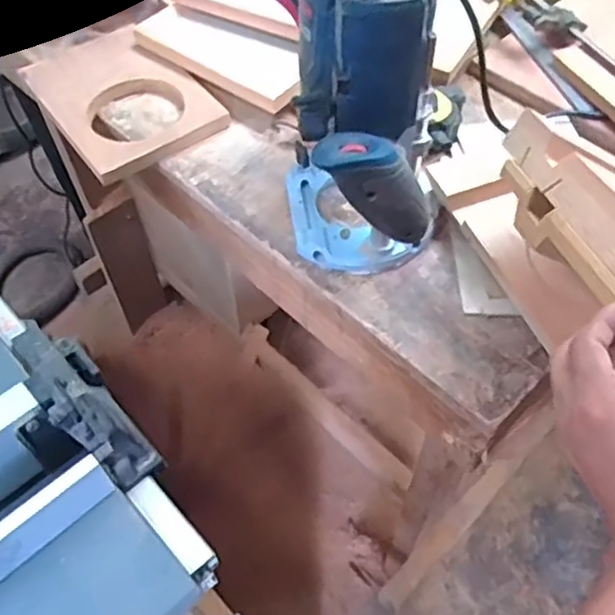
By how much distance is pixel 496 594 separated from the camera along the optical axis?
49.52 inches

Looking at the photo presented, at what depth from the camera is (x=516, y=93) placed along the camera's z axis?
0.802 m

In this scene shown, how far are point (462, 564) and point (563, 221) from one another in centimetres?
99.9

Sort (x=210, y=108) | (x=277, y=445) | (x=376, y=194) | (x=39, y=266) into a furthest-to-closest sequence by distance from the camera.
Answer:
(x=39, y=266) > (x=277, y=445) > (x=210, y=108) > (x=376, y=194)

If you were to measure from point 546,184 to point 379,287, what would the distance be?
20.3cm

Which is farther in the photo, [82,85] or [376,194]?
[82,85]

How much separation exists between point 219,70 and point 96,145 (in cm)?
19.4

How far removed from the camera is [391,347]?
60.8 cm

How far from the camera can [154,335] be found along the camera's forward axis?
158.9cm

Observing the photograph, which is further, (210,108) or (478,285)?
(210,108)

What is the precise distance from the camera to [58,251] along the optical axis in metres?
1.712

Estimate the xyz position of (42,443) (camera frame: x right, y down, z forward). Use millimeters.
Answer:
(-201, 104, 495)

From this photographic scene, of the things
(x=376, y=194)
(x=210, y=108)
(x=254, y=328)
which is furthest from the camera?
(x=254, y=328)

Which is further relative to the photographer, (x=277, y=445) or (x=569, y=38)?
(x=277, y=445)

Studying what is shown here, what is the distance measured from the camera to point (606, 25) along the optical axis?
2.870 feet

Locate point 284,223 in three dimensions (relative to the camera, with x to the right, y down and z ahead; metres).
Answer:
(-0.025, -0.090, 0.695)

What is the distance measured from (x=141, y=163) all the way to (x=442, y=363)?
409 millimetres

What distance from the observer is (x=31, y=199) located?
190.7 centimetres

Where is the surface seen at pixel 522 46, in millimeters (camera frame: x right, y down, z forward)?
(278, -337, 840)

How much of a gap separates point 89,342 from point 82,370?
1.006 m

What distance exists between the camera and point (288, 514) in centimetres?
153.4

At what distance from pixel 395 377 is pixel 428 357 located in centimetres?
5.8

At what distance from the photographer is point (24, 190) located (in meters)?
1.965
